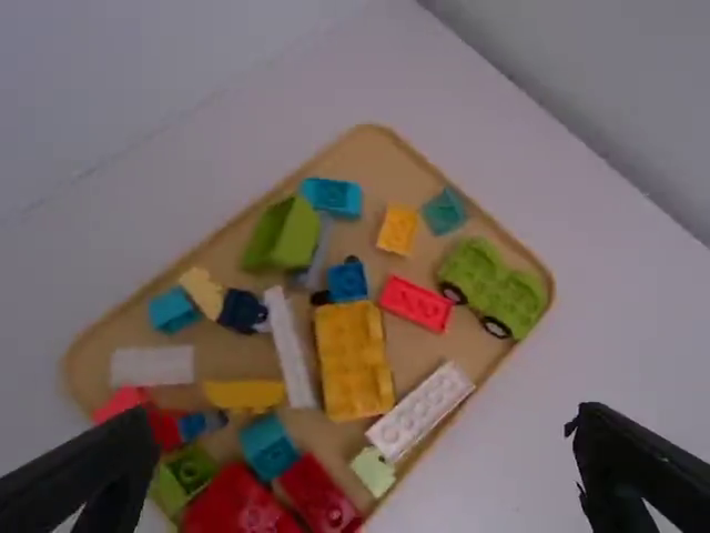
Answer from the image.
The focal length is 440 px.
jaw tips to the long white brick located at (421, 409) forward along the gripper's axis - 204 millimetres
required lateral move for the red brick located at (415, 303) - right
the small yellow block located at (397, 231) sideways distance from gripper - right by 30 millimetres
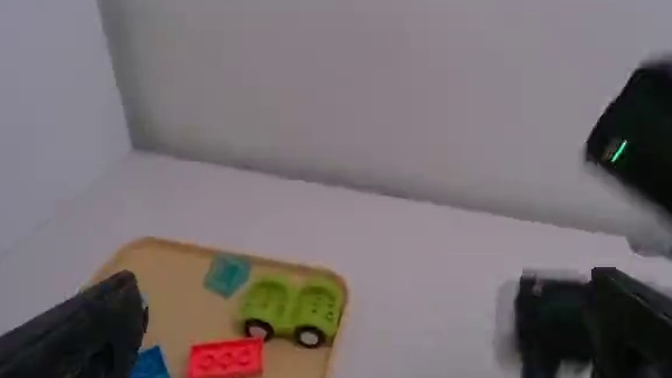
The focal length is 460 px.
jaw tips to the red block located at (226, 361) forward along the gripper's axis - 199 millimetres
required lateral move for the red block located at (226, 361) - left
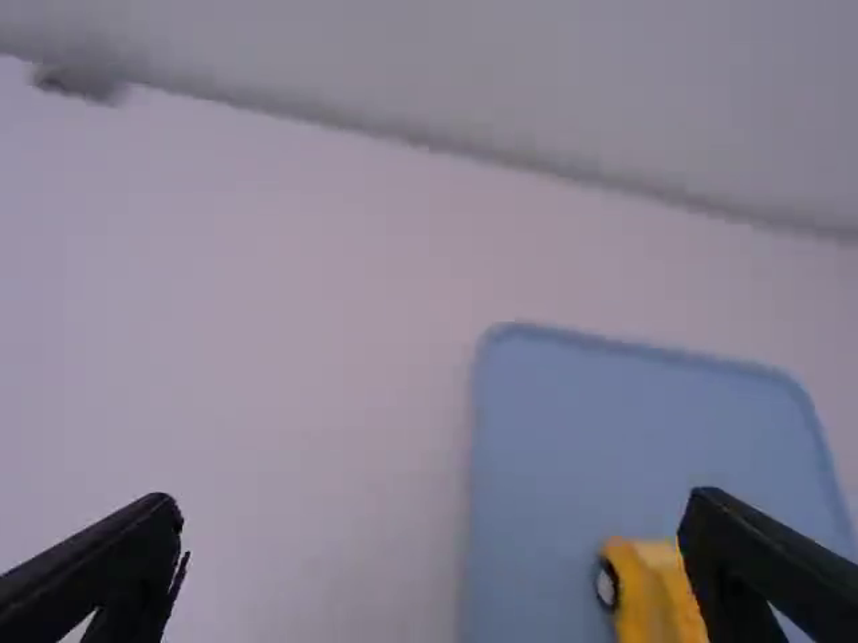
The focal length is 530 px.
jaw tips to the wheel located at (607, 584) forward along the gripper's axis - 133 millimetres
required lateral move for the blue tray located at (577, 444) - right
